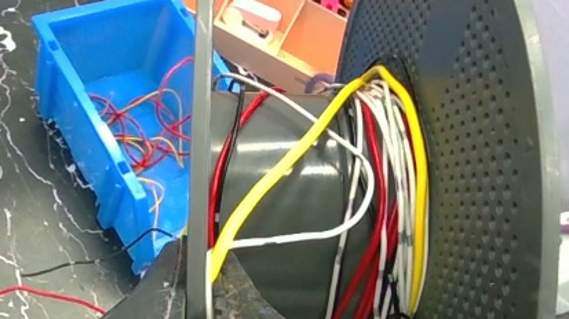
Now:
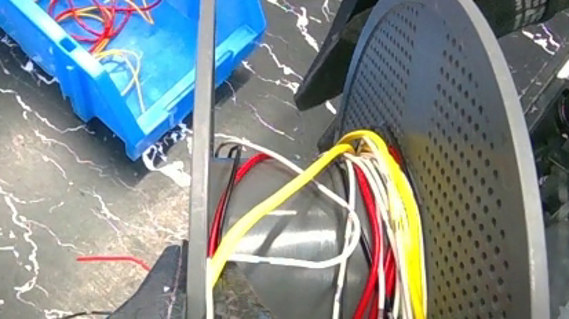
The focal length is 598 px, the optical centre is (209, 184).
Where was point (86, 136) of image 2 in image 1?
[99, 241]
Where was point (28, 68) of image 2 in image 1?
[70, 169]
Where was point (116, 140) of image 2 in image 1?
[124, 254]
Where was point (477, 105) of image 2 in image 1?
moved
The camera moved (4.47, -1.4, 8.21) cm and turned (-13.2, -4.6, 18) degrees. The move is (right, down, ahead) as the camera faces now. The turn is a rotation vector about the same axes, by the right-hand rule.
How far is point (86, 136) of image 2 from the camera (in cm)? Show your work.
In image 1: (99, 241)
Lens distortion: small
Without the rotation = (99, 241) rotated by (13.2, 4.6, -18) degrees = (149, 128)
Disparity in x = 149 - 86 = 63 px
Pixels from centre = 149 - 209 = -60 px
Depth = (focal length * move right - pixels from centre * move ahead) / disparity = (598 * 4.47 - (-60) * 8.21) / 63 = (2673.06 - (-492.6)) / 63 = 3165.66 / 63 = 50.2 cm
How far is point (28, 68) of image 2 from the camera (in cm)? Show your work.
In image 1: (70, 169)
Lens distortion: small
Without the rotation = (70, 169) rotated by (13.2, 4.6, -18) degrees = (97, 69)
Disparity in x = 97 - 28 = 69 px
Pixels from centre = 97 - 209 = -112 px
Depth = (focal length * move right - pixels from centre * move ahead) / disparity = (598 * 4.47 - (-112) * 8.21) / 69 = (2673.06 - (-919.52)) / 69 = 3592.58 / 69 = 52.1 cm
